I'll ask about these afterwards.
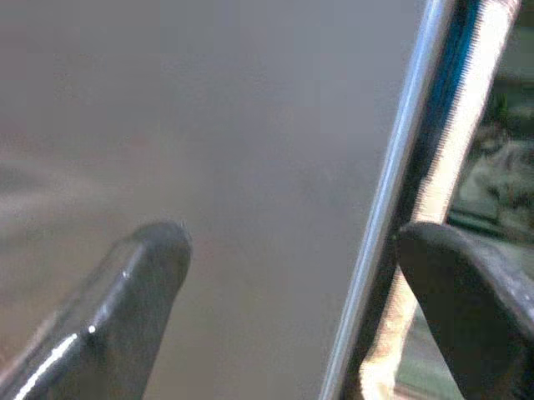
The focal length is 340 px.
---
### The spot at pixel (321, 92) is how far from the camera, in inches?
The depth is 9.0 inches.

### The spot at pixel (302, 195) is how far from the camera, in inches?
Depth: 9.6 inches.

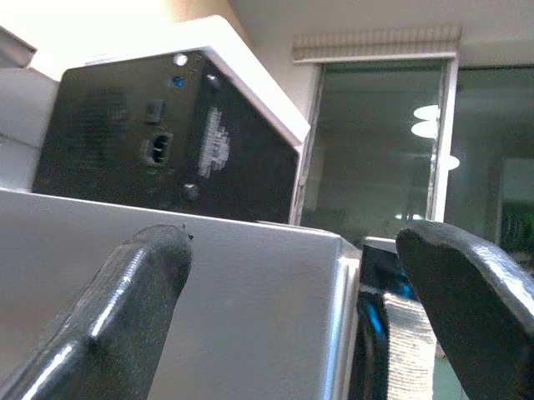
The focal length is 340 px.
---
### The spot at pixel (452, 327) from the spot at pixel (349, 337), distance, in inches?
3.8 inches or so.

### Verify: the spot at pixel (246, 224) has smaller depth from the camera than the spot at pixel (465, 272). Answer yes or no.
No.

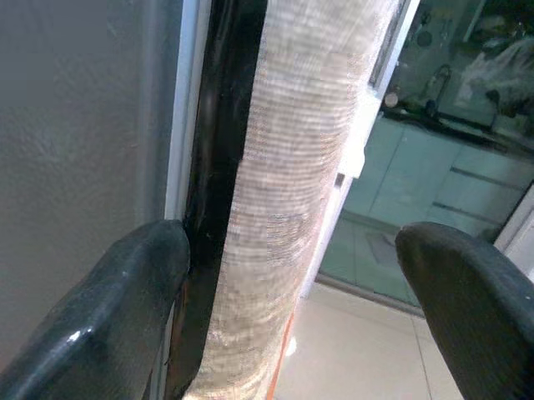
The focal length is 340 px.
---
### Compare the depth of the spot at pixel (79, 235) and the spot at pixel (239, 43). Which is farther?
I think the spot at pixel (79, 235).

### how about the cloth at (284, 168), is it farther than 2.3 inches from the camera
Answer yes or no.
Yes.

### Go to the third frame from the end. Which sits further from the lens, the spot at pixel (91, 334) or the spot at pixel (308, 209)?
The spot at pixel (308, 209) sits farther back.

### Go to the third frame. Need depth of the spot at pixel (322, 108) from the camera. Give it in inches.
3.2 inches or so.

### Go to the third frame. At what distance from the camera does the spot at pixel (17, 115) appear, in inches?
Somewhere near 3.7 inches.

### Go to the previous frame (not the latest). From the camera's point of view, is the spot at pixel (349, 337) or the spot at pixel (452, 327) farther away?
The farther one is the spot at pixel (349, 337).

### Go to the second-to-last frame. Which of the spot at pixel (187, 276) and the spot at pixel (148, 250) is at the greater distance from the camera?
The spot at pixel (187, 276) is further.

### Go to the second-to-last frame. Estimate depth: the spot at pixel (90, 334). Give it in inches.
It's roughly 2.2 inches from the lens.

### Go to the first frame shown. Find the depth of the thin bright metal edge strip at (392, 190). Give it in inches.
Looks like 9.0 inches.

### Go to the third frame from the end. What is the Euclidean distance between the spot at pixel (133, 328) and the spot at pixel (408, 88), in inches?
Roughly 8.6 inches.

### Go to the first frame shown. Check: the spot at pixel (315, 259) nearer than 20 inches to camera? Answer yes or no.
Yes.

